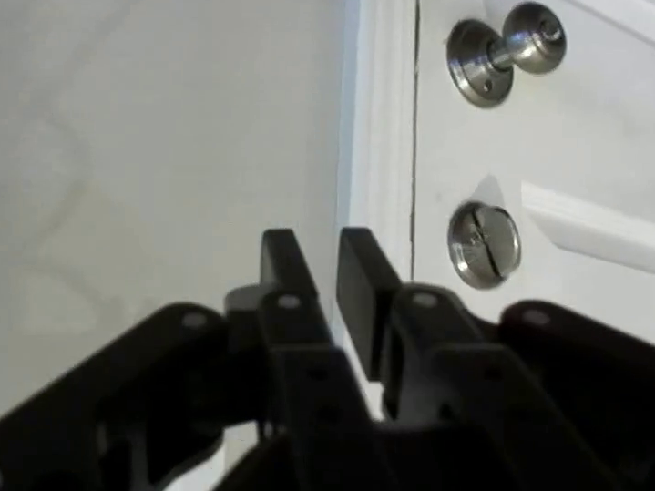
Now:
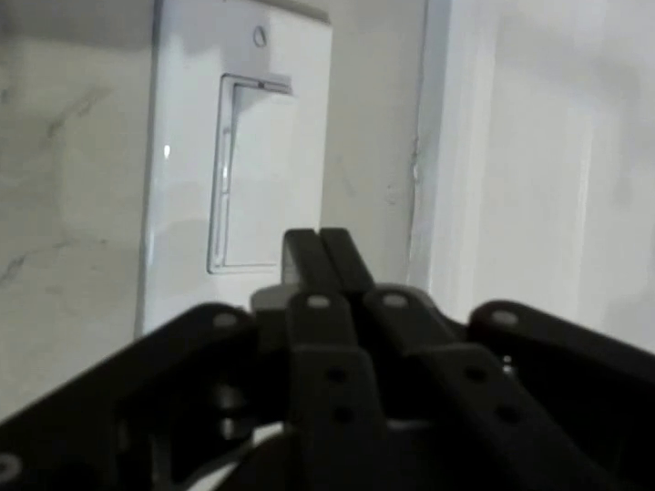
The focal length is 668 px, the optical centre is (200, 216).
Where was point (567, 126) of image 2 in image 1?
hidden
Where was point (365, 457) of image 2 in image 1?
on the gripper
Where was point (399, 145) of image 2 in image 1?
hidden
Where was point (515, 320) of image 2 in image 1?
on the gripper
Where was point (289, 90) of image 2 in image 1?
hidden
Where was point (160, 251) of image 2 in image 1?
out of view
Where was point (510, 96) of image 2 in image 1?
hidden
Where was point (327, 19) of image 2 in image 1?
hidden
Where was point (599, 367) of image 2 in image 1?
on the gripper
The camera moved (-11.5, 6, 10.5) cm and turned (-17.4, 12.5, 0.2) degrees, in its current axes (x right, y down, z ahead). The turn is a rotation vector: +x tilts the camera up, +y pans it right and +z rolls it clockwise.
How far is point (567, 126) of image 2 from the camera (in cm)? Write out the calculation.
Same point in image 1: hidden, so can't triangulate
Depth: about 43.3 cm
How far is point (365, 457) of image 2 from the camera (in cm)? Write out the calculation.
Same point in image 1: it moves with the camera, so can't triangulate
Depth: about 7.9 cm
